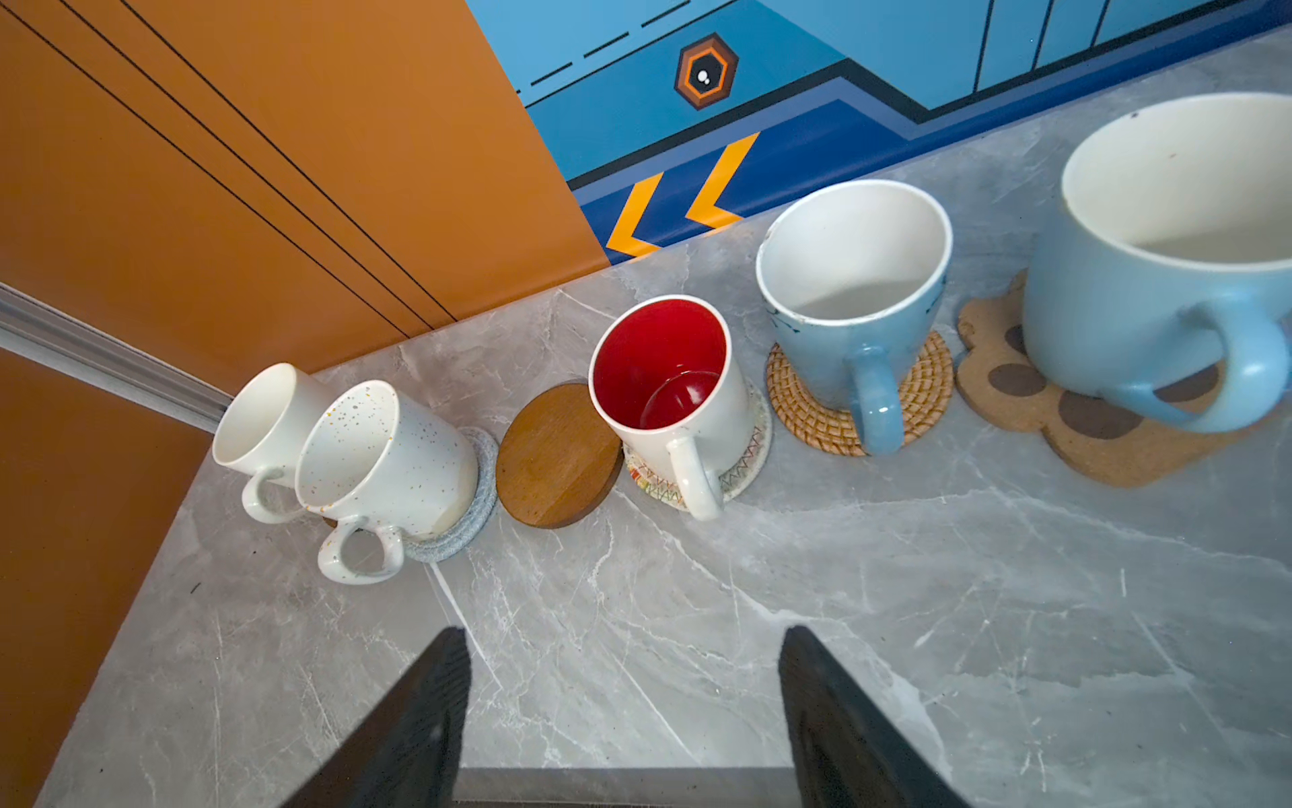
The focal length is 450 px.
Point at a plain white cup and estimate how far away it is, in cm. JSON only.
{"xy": [276, 439], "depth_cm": 33.1}
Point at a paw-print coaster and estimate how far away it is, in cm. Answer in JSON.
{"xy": [1119, 447], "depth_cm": 22.0}
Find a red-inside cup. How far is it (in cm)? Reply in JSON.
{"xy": [661, 355], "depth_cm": 30.0}
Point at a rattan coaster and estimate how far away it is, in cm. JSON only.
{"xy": [823, 427], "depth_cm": 28.2}
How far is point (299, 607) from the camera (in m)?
0.393
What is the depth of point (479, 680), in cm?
29.7
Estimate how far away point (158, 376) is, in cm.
58.7
